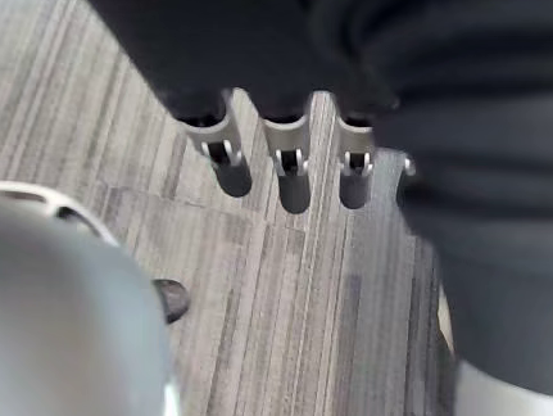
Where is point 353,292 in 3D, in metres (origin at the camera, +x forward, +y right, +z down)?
(0.589, 0.121, 0.132)

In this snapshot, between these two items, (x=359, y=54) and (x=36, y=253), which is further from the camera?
(x=36, y=253)

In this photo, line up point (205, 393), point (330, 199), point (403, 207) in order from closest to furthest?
point (403, 207)
point (205, 393)
point (330, 199)

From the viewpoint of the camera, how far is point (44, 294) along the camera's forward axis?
0.440 feet

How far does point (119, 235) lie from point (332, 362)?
338 mm

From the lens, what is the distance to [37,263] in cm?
14.1

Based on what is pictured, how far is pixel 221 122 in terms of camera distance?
13.4 cm

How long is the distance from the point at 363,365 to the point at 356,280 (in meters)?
0.13

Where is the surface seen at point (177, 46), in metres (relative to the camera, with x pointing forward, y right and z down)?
(0.083, -0.018, -0.030)

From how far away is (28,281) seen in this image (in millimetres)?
134

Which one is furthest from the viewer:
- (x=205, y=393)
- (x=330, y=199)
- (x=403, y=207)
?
(x=330, y=199)

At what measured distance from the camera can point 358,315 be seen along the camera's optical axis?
1.898ft

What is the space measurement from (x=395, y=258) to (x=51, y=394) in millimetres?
573

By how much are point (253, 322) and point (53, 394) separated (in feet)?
1.43

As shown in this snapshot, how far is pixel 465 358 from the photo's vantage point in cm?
6.2

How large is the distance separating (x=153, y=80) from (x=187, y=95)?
0.036 ft

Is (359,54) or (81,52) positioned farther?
(81,52)

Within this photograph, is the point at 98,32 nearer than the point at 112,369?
No

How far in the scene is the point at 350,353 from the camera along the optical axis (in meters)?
0.56

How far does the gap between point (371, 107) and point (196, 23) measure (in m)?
0.03

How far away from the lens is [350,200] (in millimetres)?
180

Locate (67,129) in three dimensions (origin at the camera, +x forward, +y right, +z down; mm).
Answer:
(557, -261, -96)

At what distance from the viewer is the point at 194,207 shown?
22.27 inches
